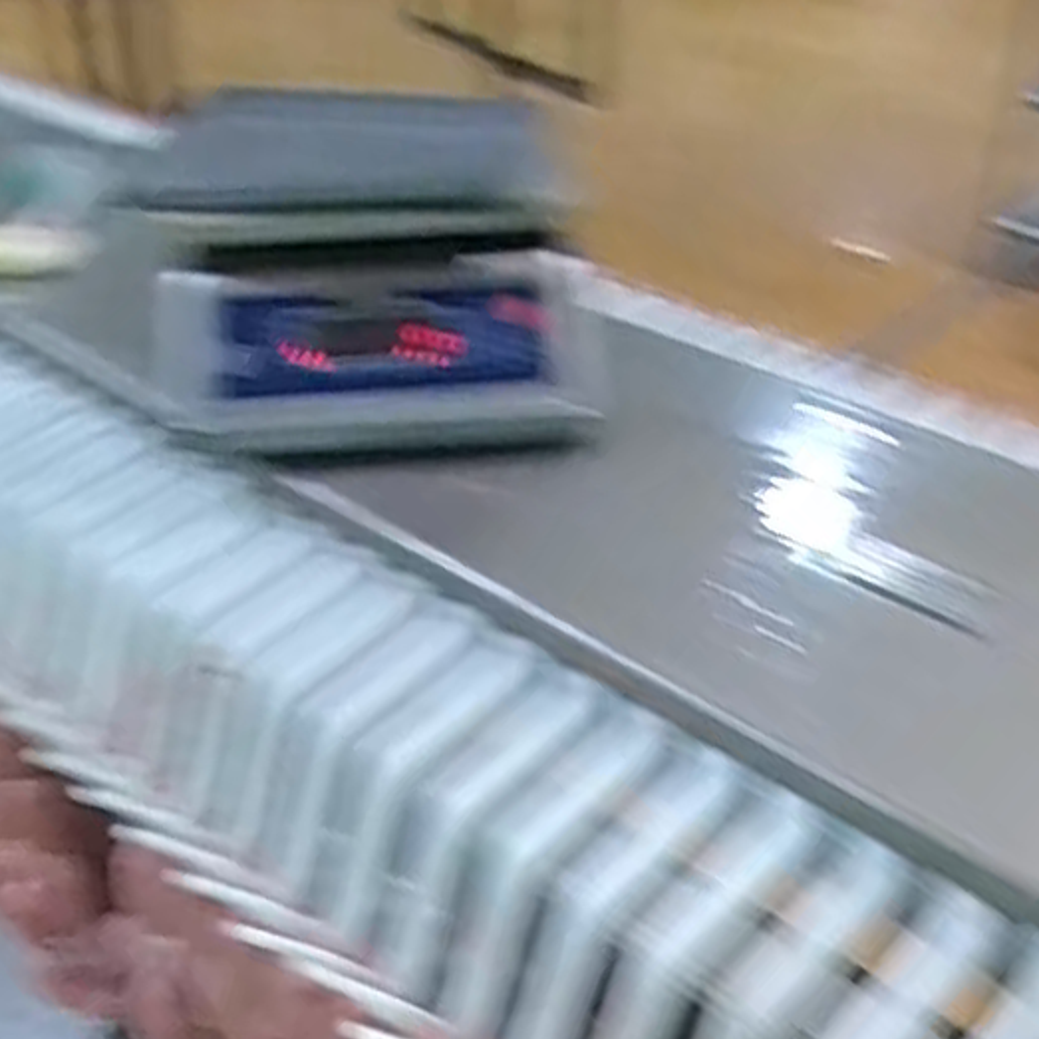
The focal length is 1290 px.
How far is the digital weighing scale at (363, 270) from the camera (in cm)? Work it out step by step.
Opposite edges: (150, 326), (598, 328)
Physical size ≈ 26.2 cm
Size in the image = √((598 - 150)² + (328 - 326)²) = 448 px
Distance from the camera = focal length × physical size / size in the image = 1290 × 26.2 / 448 = 75.4 cm
